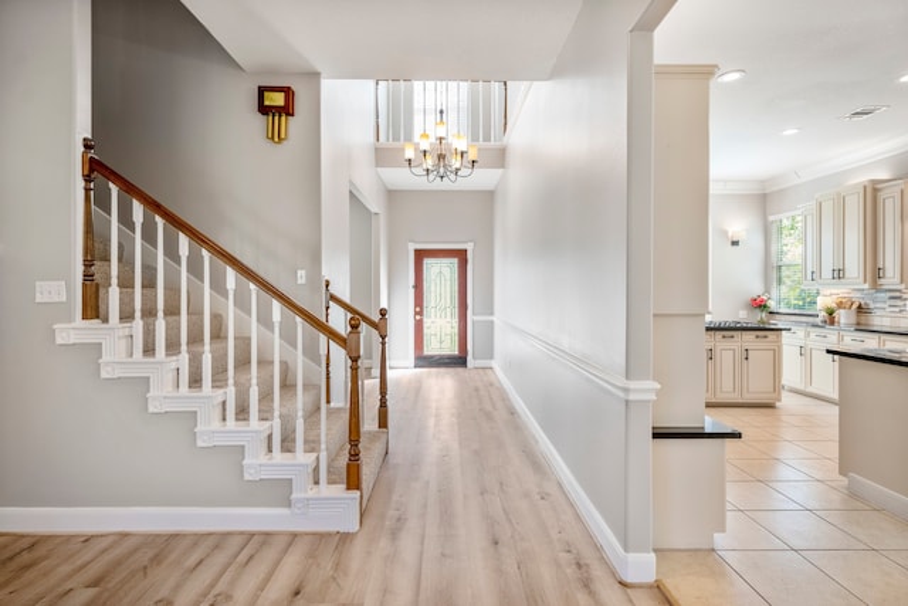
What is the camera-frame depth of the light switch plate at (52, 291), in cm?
269.3
